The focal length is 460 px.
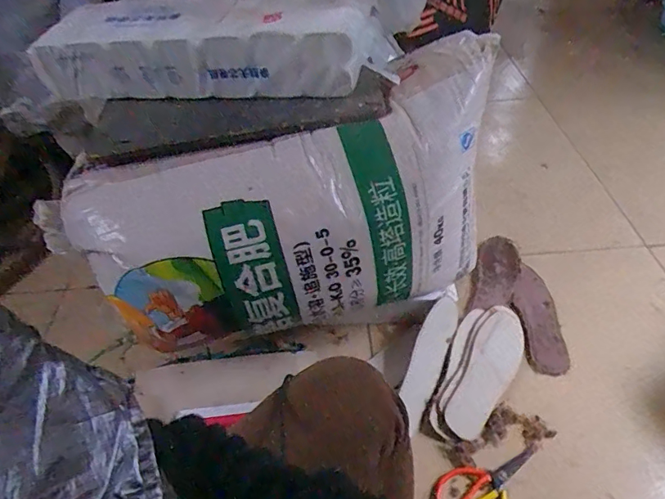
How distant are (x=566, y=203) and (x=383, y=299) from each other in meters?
0.685

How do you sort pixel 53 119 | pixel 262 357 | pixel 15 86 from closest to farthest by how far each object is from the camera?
pixel 262 357
pixel 15 86
pixel 53 119

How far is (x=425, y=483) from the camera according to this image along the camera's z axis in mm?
679

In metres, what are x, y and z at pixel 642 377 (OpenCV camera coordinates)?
(0.523, 0.216, 0.777)

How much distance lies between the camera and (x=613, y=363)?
80.0 centimetres

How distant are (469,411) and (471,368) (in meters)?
0.075

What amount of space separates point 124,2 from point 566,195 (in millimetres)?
1047

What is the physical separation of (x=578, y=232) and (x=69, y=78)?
1072mm

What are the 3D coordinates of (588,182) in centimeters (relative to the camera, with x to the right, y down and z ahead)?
(65.0, -17.1, 116.8)

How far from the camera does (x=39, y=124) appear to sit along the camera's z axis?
43.04 inches

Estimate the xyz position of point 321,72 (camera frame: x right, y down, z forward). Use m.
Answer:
(-0.017, -0.255, 0.662)

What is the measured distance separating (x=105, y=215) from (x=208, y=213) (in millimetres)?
142

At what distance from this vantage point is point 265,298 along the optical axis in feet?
2.097

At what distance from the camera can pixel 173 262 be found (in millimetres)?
603

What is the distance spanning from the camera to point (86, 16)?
708 mm

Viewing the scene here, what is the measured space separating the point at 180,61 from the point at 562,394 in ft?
2.664

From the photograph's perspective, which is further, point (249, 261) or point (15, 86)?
point (15, 86)

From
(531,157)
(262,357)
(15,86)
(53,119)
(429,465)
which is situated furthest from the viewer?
(531,157)

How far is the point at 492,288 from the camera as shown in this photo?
919 millimetres

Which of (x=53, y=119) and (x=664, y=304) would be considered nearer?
(x=664, y=304)

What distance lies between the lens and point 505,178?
122.7 cm

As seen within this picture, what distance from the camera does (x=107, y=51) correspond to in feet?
2.292
